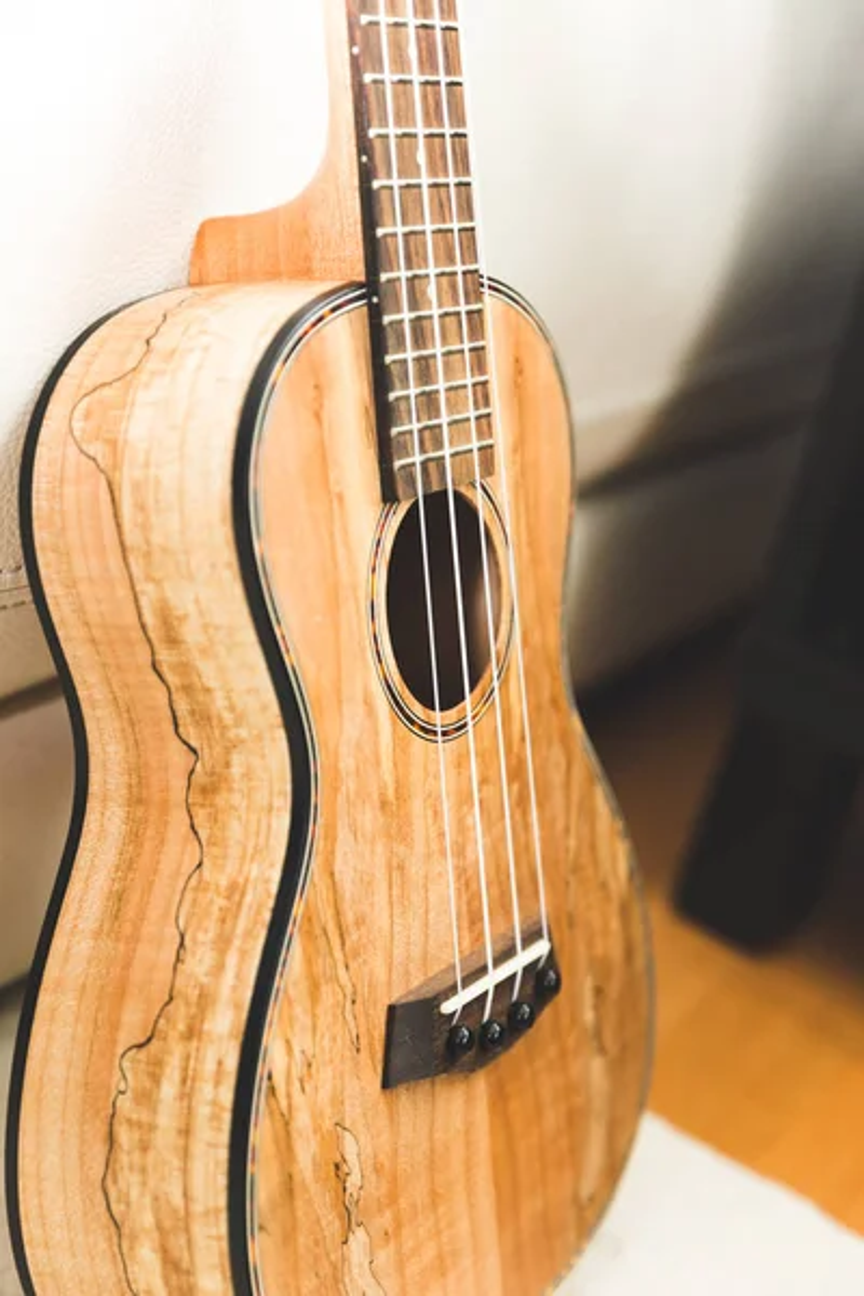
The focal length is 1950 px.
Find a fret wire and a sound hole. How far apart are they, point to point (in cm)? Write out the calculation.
Fret wire: pixel (443, 454), depth ~ 55.8 cm
Sound hole: pixel (441, 599), depth ~ 59.0 cm
Offset in the image plane ~ 4.1 cm
Depth offset = 59.0 - 55.8 = 3.2 cm
Distance = sqrt(offset in the image plane**2 + depth offset**2) = sqrt(4.1**2 + 3.2**2) = 5.2 cm
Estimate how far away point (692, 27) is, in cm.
72.3
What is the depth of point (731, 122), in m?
0.76
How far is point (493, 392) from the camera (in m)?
0.59
